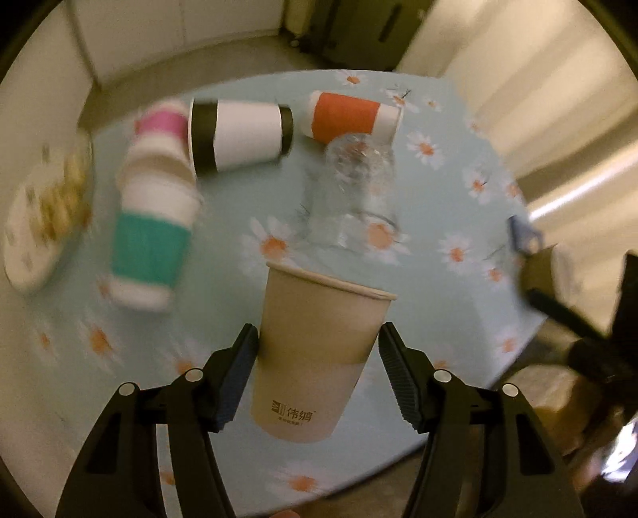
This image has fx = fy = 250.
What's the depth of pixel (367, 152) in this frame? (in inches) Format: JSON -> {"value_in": 7.2}
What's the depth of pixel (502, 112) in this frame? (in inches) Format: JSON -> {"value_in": 22.3}
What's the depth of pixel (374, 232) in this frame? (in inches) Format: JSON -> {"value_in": 9.5}
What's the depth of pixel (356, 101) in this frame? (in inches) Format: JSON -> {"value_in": 7.8}
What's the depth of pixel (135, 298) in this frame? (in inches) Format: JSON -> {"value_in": 5.3}
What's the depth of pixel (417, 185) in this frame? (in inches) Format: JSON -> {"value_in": 10.5}
